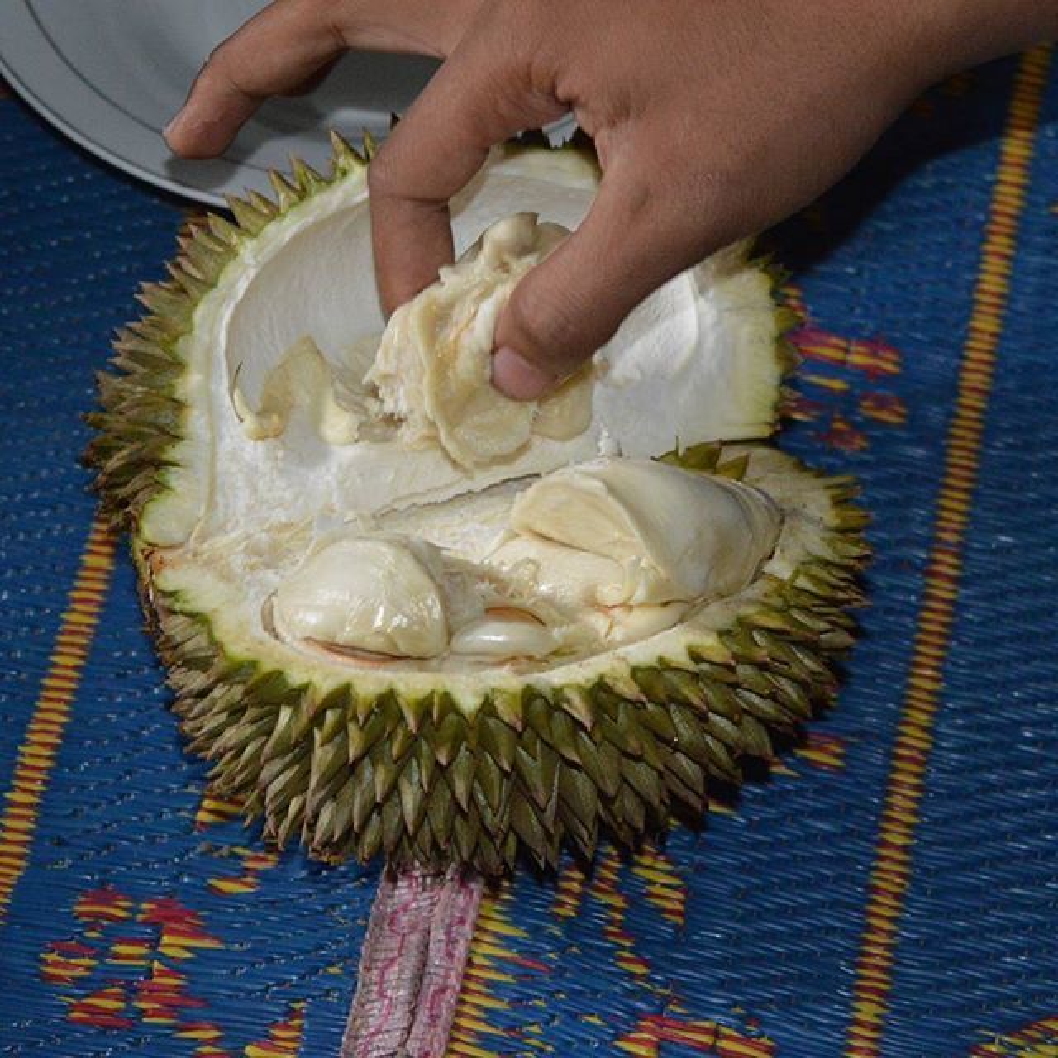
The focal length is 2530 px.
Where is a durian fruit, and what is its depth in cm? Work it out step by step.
Pixel: (467, 534)
Edge pixels: (116, 356), (817, 706)
Size in pixels = sqrt((817 - 116)**2 + (706 - 356)**2) = 784 px
Actual size ~ 17.5 cm
Depth = focal length * actual size / size in pixels = 2530 * 17.5 / 784 = 56.5 cm
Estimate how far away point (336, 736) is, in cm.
53.0
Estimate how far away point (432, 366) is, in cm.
58.6
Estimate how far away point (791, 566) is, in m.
0.563
